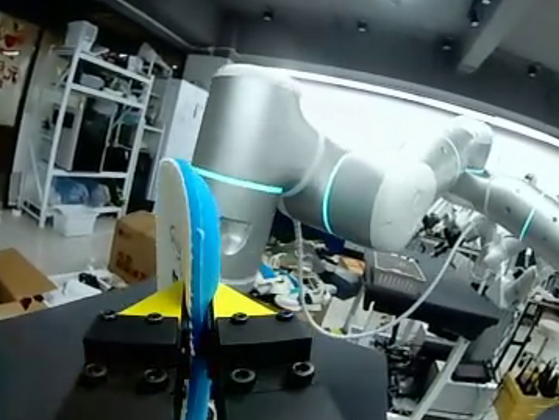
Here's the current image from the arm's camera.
Where along the depth axis is the insole at [194, 249], counting from the camera? A rough figure will do. About 0.1 m from the camera.
distance from the insole at [194, 249] to point [283, 33]? A rough figure will do. It's about 5.3 m.
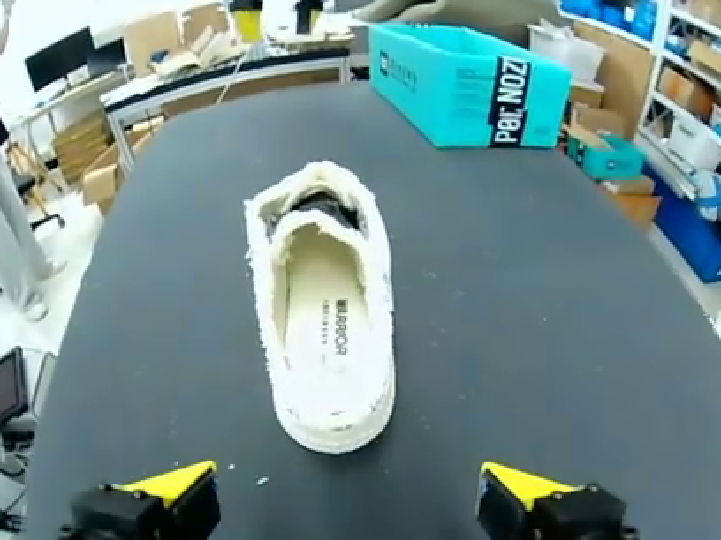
Where along the depth axis is point [417, 422], counting from the camera? A rough figure will do. About 0.2 m from the camera.
distance from point [386, 105] to point [122, 89]? A rough figure will do. It's about 1.3 m.
